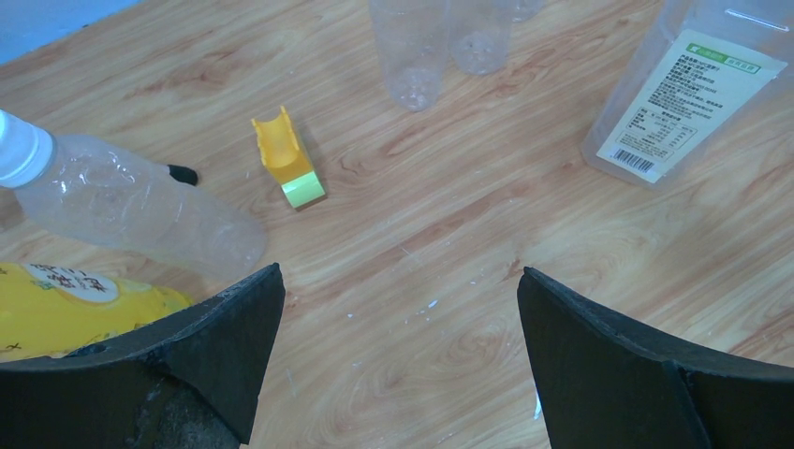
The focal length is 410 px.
- How far would my fingertips travel in a straight line to get to the bottle at (106, 198)?
- About 0.173 meters.
- how far forward along the gripper's pointing direction is the white cap relative to the finger tips
- About 0.064 meters.
- Q: lateral offset of the white cap from the end effector's fingertips.
- Left 0.170 meters.
